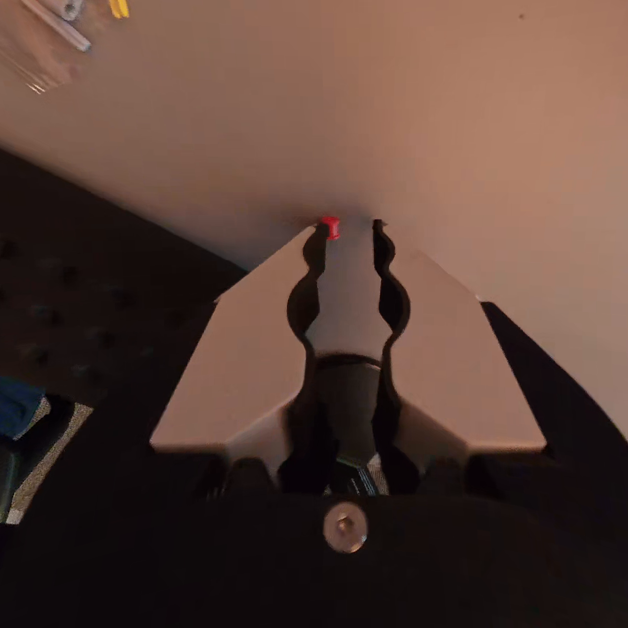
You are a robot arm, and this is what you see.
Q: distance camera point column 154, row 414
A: 7.4 cm
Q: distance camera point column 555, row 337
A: 17.8 cm
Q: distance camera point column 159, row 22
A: 12.0 cm
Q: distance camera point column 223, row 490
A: 7.0 cm
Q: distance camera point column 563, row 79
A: 11.9 cm
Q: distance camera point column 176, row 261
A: 15.8 cm
